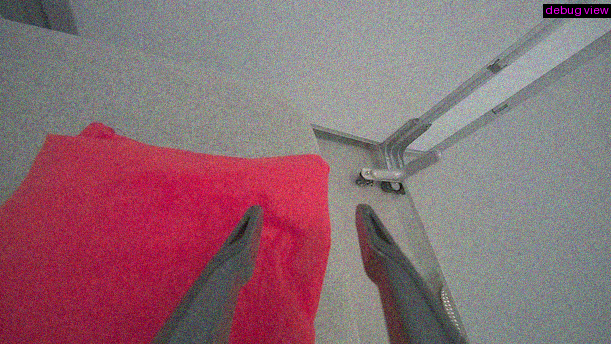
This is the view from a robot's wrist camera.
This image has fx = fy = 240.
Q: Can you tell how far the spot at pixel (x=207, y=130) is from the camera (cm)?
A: 27.7
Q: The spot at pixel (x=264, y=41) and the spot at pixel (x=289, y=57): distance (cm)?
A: 6.5
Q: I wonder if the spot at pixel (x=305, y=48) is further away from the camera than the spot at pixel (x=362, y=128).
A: no
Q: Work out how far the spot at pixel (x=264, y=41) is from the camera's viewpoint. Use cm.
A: 51.3
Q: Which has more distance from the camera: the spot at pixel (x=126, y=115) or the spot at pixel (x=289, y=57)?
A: spot at pixel (x=289, y=57)
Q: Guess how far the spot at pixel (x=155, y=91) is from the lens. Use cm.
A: 27.2
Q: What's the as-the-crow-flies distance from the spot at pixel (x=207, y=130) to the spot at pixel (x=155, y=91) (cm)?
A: 7.5
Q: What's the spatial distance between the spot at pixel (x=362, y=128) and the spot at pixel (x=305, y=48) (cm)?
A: 35.0
